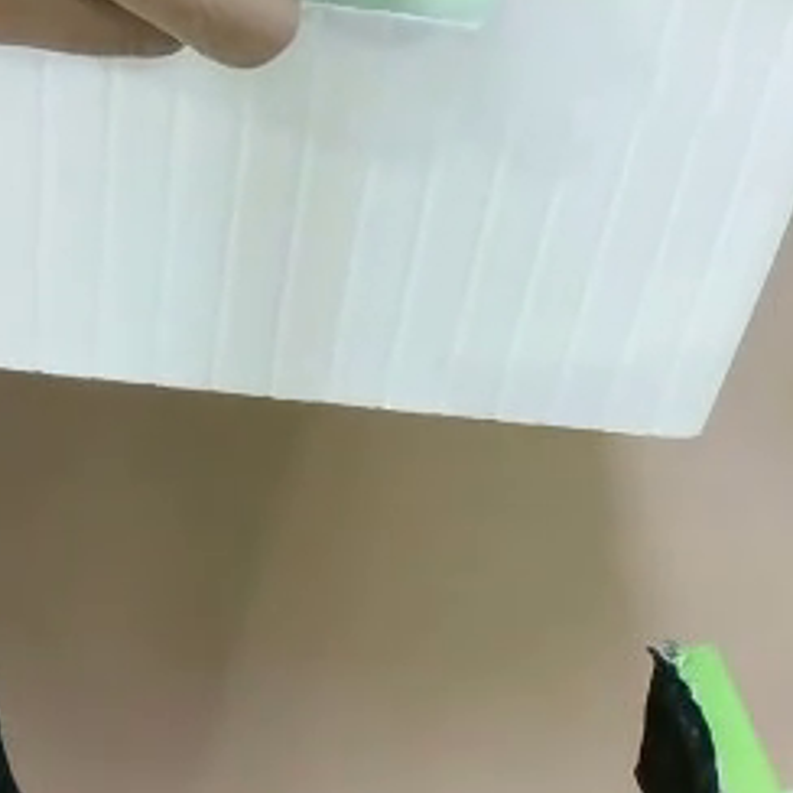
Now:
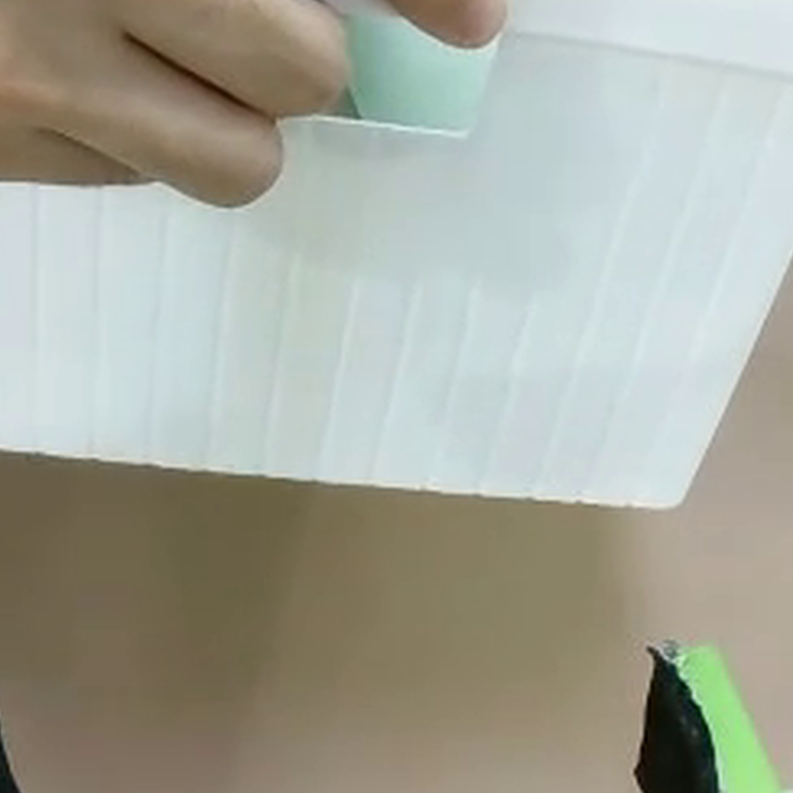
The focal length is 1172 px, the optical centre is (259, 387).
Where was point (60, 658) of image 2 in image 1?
[60, 654]
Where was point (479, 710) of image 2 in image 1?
[479, 707]
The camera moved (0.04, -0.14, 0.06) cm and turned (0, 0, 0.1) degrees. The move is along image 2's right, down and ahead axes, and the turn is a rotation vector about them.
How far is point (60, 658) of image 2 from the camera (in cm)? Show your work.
Match in image 1: (60, 654)
Lens distortion: small
Corrected for the turn = (60, 654) rotated by (0, 0, -0.1) degrees = (60, 654)
Disparity in y = 654 − 658 = -4 px, too small to triangulate
Estimated depth ≈ 43.3 cm
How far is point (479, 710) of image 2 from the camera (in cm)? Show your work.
Match in image 1: (479, 707)
Lens distortion: too large to triangulate
Estimated depth ≈ 42.2 cm
